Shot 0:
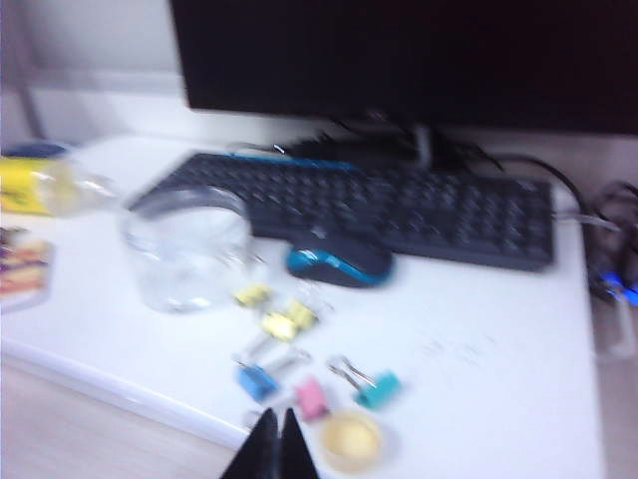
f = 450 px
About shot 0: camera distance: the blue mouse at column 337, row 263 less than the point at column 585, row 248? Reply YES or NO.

YES

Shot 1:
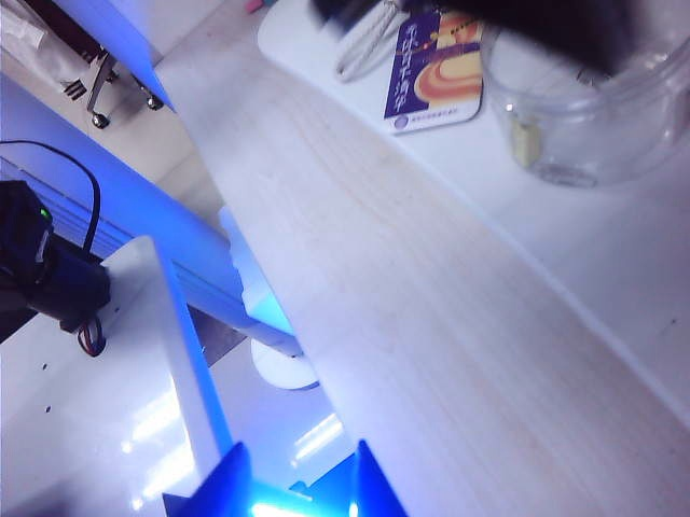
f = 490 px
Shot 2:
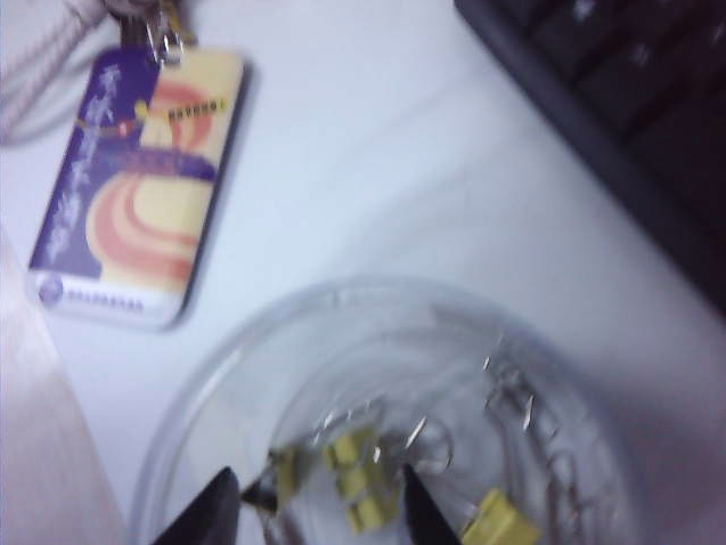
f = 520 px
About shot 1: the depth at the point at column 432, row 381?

roughly 31.2 cm

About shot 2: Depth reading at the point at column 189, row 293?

roughly 18.9 cm

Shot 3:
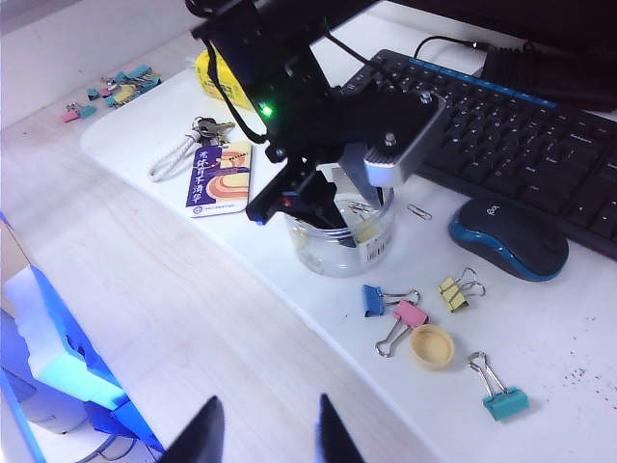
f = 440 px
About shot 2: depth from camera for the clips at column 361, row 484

roughly 14.9 cm

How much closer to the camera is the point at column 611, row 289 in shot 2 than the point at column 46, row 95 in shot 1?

234.7 cm

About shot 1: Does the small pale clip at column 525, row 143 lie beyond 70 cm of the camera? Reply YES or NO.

NO

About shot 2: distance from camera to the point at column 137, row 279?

roughly 19.1 cm

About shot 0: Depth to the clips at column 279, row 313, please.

roughly 34.8 cm

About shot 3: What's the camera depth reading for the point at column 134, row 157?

roughly 55.4 cm

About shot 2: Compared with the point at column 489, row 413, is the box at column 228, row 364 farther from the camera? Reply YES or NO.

YES

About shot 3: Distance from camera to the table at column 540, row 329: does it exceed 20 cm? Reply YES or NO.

YES

